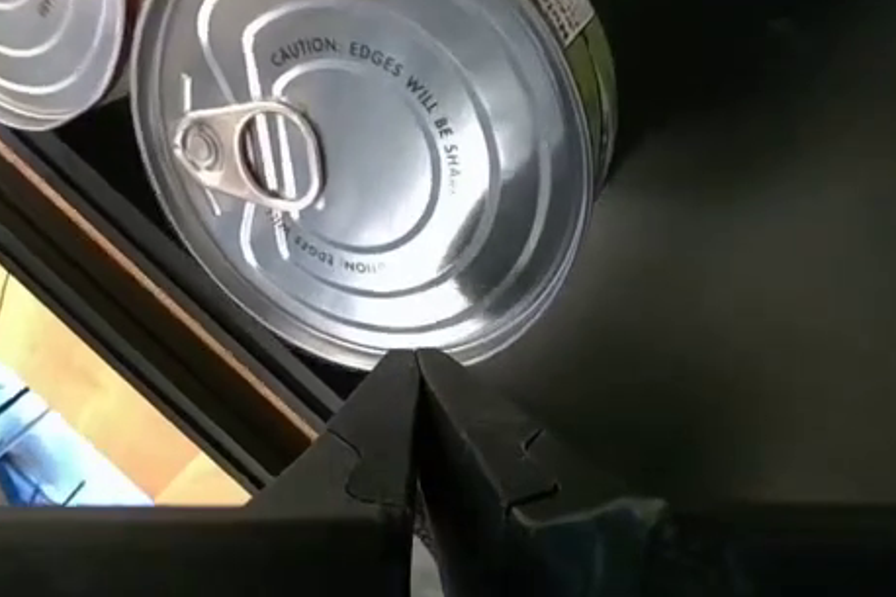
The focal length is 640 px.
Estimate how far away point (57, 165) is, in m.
0.172
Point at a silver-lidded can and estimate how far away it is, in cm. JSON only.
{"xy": [368, 137], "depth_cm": 10.6}
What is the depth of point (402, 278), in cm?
12.0
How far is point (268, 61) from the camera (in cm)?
10.5
